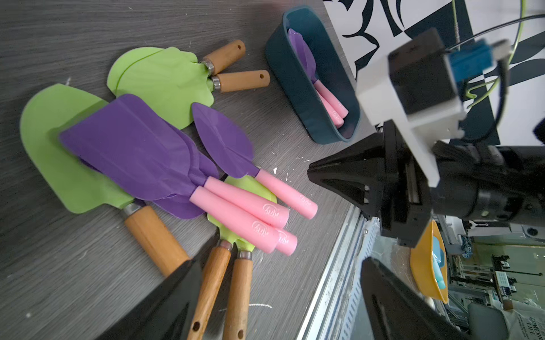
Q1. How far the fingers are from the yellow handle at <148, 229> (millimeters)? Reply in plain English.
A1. Distance from the claw tips to the yellow handle at <148, 229> is estimated at 126 millimeters.

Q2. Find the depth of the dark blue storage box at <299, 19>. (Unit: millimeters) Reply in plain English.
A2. In this image, the depth of the dark blue storage box is roughly 365 millimeters.

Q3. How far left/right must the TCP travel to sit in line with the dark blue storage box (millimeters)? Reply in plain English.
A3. The lateral move that lines the hand up with the dark blue storage box is 44 millimeters to the right.

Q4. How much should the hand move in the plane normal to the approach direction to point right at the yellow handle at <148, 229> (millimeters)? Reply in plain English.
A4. In the gripper's own frame, pointing the fingers straight at the yellow handle at <148, 229> calls for a shift of 108 millimeters to the left and 31 millimeters down.

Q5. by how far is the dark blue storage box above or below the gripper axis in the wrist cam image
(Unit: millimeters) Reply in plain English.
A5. From the hand camera's perspective, the dark blue storage box is offset from the gripper centerline by 155 millimeters up.

